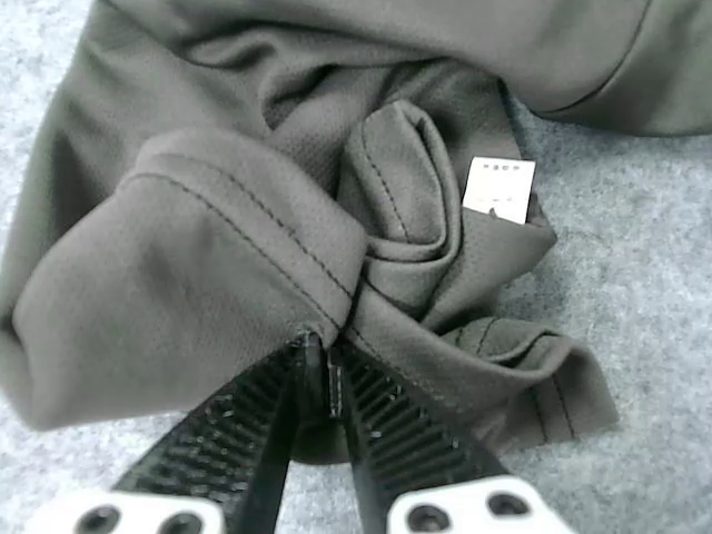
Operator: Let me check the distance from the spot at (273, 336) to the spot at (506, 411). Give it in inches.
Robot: 2.4 inches.
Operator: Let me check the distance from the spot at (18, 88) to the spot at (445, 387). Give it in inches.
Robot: 6.3 inches.
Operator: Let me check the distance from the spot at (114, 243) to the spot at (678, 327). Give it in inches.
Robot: 6.0 inches.
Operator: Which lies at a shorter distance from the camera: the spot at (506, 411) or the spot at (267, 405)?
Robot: The spot at (267, 405).
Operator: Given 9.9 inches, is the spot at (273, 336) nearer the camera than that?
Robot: Yes.
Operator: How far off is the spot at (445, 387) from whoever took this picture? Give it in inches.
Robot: 4.9 inches.
